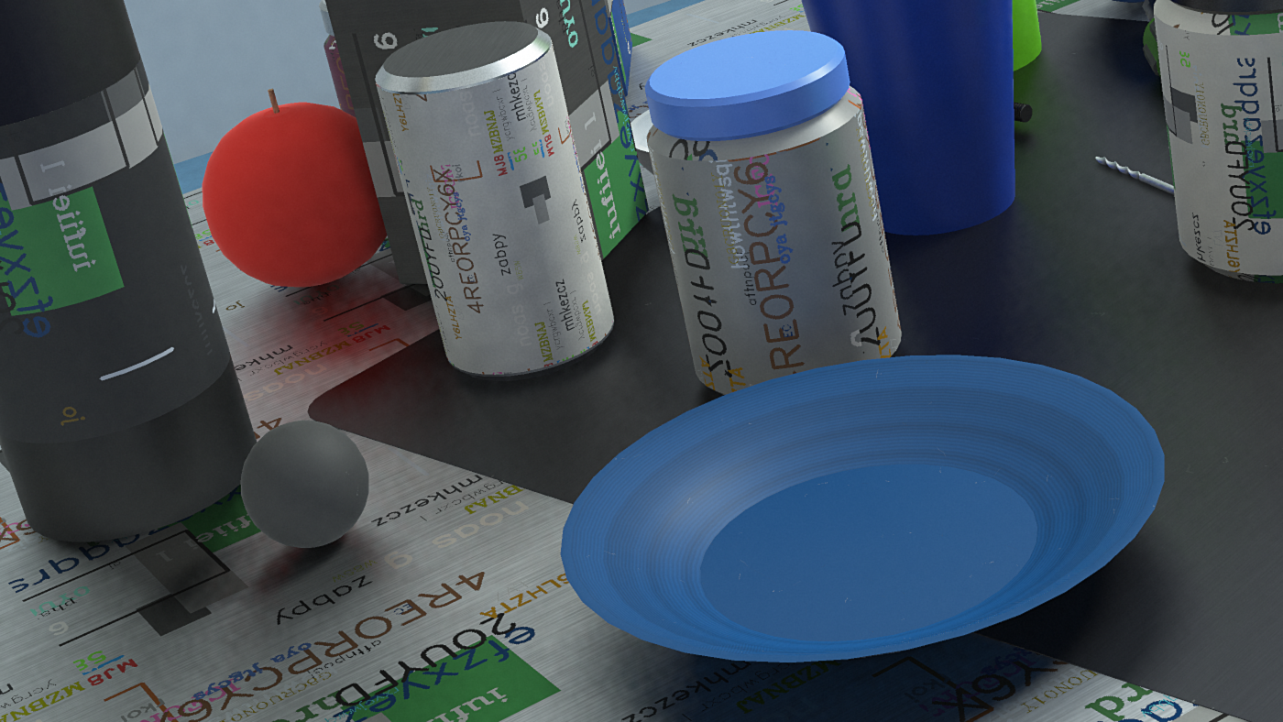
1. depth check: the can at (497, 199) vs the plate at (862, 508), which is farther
can
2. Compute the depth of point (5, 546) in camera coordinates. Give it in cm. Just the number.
84.4
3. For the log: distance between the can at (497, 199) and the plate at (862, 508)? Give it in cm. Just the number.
19.7
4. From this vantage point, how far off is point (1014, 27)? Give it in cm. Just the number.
107.9
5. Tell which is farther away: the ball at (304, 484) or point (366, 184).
point (366, 184)
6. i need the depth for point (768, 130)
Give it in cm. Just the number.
77.5
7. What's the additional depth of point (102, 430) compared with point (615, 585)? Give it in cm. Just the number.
11.8
